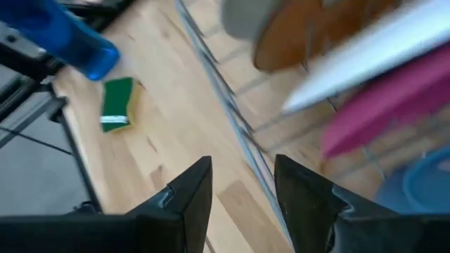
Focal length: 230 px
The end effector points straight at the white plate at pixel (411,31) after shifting 8cm right and 6cm up.
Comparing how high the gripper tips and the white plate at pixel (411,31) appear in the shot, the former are lower.
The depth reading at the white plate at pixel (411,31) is 11cm.
